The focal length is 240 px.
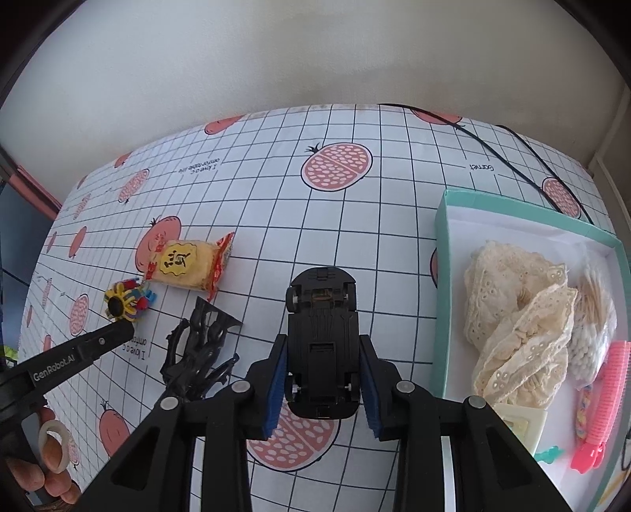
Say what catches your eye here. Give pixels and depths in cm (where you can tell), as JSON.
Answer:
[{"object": "teal box", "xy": [444, 276], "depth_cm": 13.3}, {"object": "black toy car", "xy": [322, 327], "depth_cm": 11.1}, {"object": "pink hair clip", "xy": [603, 406]}, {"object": "black cable", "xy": [510, 166]}]

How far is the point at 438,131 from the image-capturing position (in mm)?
209

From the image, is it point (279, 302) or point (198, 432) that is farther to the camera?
point (279, 302)

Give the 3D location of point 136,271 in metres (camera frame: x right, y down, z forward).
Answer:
(-0.198, -0.008, 0.207)

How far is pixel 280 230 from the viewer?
0.189 m

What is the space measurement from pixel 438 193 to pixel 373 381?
16.6 centimetres

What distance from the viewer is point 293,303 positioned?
11.9cm

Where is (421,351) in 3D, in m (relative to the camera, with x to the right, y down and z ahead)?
(0.064, 0.046, 0.138)

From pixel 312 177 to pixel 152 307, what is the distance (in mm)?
191

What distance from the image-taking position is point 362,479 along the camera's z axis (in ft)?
0.366

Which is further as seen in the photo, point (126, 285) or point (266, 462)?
point (126, 285)

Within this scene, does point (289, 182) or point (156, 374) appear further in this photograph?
point (289, 182)

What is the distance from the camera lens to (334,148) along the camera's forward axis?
0.710ft

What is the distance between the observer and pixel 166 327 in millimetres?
174

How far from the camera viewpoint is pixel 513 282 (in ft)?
0.355

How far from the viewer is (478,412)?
58mm

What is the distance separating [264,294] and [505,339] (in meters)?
0.155

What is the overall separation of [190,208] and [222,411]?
0.727 ft
